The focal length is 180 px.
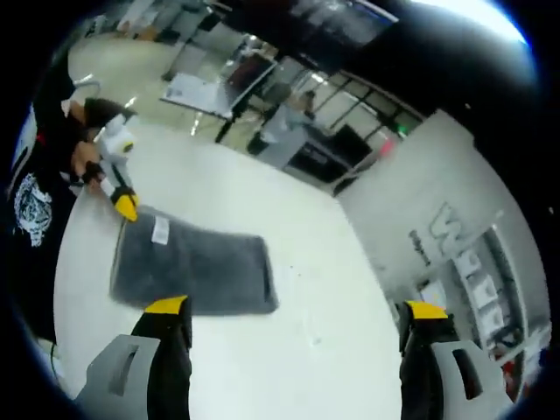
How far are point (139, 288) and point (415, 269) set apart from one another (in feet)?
8.856

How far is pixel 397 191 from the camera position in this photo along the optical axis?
7.571ft

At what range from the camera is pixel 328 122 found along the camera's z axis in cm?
426.0

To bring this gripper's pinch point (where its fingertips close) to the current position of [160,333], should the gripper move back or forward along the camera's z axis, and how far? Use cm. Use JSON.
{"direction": "back", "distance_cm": 7.0}

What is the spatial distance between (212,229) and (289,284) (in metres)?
0.245

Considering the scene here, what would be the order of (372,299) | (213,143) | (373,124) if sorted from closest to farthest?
(213,143)
(372,299)
(373,124)

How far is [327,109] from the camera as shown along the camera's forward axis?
171.14 inches

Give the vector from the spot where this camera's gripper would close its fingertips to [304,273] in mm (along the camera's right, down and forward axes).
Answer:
(29, 111, 420)

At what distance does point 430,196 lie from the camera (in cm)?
200.8

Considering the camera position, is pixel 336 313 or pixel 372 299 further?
pixel 372 299

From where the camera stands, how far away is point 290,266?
1.715ft

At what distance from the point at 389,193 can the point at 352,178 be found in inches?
26.43

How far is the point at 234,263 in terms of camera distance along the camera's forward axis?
1.233ft

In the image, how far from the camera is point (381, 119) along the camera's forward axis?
323.9 centimetres

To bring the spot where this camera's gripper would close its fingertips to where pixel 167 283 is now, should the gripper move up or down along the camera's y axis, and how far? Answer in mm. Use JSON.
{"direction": "down", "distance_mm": 56}

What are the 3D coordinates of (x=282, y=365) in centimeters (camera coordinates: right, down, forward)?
(-2.1, 31.6, 31.0)

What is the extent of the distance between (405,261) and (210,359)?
259.2 cm

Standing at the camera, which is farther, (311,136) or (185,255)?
(311,136)

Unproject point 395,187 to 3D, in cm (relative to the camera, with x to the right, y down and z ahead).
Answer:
(147.1, -44.3, 233.7)

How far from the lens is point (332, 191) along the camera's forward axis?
9.858 ft

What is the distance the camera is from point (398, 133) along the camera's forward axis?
296.8 centimetres

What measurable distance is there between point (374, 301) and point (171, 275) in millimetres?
815

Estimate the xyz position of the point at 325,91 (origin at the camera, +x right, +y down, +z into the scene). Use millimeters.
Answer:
(982, -3758, 4492)

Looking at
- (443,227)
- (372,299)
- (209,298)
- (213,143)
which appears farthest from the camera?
(443,227)

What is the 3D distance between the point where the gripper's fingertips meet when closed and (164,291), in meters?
0.260

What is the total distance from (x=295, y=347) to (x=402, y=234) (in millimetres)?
2432

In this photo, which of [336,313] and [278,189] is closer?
[336,313]
